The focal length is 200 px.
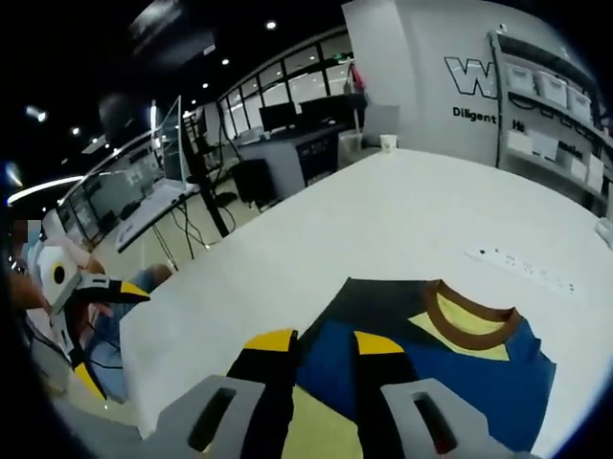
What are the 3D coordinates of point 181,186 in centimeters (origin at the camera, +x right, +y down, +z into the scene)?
(-34.7, -13.3, 41.9)

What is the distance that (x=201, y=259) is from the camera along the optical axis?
15.43 inches

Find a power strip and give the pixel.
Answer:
(521, 268)

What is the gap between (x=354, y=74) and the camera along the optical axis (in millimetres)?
1712

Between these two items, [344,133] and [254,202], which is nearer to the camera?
[344,133]

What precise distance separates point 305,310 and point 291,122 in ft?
9.123

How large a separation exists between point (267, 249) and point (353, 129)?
7.302ft

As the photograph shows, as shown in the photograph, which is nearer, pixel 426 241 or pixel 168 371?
pixel 168 371

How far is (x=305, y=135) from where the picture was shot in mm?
1848

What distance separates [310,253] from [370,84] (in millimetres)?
2395

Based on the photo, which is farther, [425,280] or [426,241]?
[426,241]

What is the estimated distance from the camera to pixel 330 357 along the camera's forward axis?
18.6 centimetres

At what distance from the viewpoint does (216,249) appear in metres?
0.414

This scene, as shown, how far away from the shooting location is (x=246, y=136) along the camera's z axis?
10.520 feet

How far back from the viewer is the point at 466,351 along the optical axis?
15.0 cm

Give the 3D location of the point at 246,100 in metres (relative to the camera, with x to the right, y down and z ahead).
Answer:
(-1.864, -3.621, 4.153)

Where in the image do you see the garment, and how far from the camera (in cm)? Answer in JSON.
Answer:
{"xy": [450, 368], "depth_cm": 14.3}

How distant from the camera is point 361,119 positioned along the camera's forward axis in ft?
6.726

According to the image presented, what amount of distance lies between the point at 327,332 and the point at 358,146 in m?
2.149
